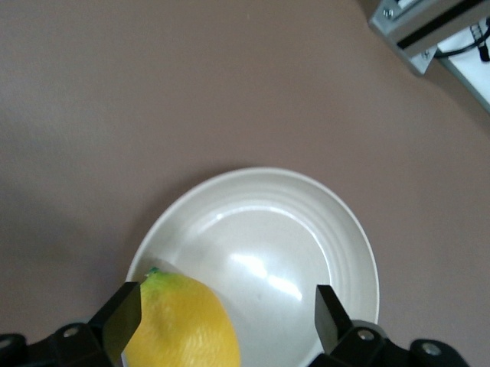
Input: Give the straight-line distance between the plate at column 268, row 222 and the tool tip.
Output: 82 millimetres
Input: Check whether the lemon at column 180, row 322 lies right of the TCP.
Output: nope
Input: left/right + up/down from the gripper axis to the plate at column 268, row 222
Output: right 27 millimetres and up 28 millimetres
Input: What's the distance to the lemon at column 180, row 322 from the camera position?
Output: 156 millimetres
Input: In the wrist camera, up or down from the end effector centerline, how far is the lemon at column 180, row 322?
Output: down 9 millimetres
